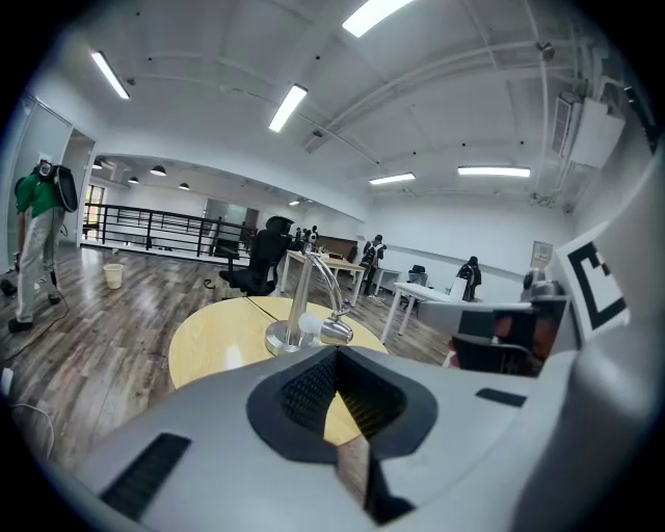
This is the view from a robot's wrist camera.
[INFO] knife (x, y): no knife visible
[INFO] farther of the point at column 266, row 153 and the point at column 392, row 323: point at column 266, row 153
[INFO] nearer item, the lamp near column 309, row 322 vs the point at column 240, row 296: lamp near column 309, row 322
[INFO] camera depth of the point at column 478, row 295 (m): 2.75
